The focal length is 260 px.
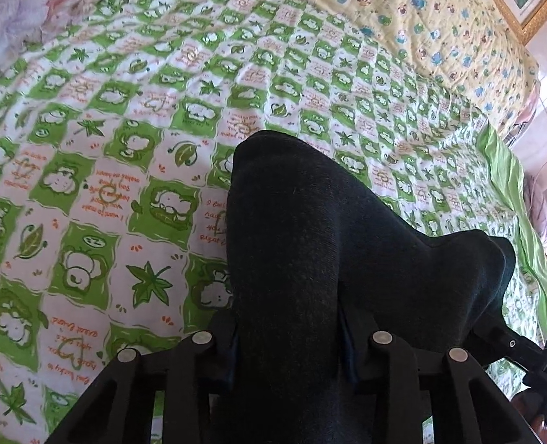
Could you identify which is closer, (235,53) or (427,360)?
(427,360)

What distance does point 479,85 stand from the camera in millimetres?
479

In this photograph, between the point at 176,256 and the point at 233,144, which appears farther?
the point at 233,144

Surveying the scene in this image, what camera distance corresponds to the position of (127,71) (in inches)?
7.55

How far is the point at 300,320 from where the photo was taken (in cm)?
8.3

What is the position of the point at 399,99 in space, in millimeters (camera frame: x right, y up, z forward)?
(234, 234, 407)

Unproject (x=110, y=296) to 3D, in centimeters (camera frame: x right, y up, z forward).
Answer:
(-8.8, -3.9, 11.4)

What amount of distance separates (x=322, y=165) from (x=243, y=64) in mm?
222

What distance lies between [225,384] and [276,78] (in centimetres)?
31.0

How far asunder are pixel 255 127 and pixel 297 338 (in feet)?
0.628

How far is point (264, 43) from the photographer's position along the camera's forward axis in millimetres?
303

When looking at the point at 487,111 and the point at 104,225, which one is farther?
the point at 487,111

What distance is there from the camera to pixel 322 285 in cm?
9.2

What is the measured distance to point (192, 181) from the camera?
17.4 centimetres

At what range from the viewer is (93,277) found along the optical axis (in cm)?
11.4

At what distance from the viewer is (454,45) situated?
1.306 ft

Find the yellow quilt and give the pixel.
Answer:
[381,3]

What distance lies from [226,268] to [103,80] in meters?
0.209
